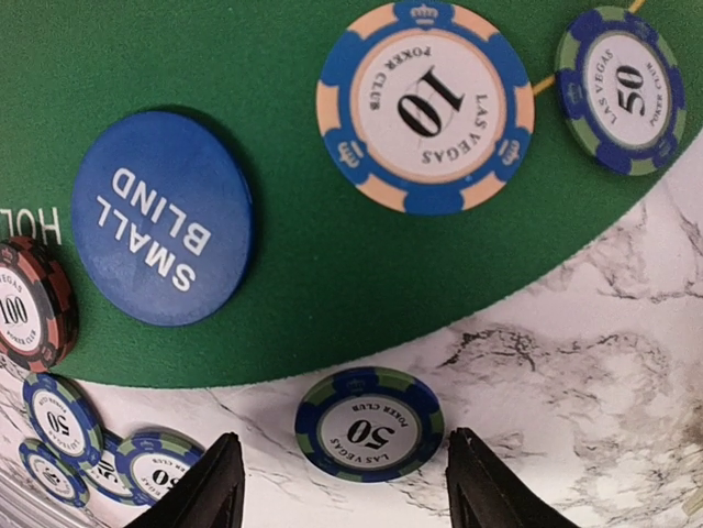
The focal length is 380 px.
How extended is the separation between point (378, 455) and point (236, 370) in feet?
0.15

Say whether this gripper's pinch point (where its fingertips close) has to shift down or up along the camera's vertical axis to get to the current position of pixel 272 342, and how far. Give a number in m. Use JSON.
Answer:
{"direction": "up", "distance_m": 0.033}

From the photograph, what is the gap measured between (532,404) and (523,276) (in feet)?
0.13

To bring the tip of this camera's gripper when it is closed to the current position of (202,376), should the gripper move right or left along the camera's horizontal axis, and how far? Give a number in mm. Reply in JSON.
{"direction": "left", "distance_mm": 37}

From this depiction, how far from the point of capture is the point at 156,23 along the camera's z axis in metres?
0.07

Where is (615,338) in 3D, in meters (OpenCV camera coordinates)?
(0.076, 0.021, 0.085)

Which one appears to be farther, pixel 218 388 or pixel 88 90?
pixel 218 388

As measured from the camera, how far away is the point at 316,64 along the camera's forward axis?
69 mm

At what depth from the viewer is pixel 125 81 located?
7.0cm

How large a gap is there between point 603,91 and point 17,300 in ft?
0.51

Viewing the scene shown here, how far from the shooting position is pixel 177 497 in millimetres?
61

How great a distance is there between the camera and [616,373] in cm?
8.8

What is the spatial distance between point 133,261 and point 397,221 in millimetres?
60

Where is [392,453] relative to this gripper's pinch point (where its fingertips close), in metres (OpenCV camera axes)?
(0.012, 0.001, 0.001)

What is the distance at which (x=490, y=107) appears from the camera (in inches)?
2.39

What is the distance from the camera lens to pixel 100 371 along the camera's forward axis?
9.2 cm

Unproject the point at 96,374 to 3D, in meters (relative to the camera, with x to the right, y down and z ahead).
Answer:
(-0.073, 0.034, 0.093)

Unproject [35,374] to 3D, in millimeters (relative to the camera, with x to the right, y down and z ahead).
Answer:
(-104, 38, 95)

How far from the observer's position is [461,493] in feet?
0.27

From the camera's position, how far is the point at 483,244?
77 mm

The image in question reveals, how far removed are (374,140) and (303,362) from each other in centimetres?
5.3

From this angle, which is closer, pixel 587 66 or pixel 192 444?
pixel 587 66

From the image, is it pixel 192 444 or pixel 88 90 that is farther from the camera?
pixel 192 444

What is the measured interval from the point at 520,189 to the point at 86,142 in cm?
10.1

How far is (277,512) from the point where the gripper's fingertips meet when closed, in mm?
43
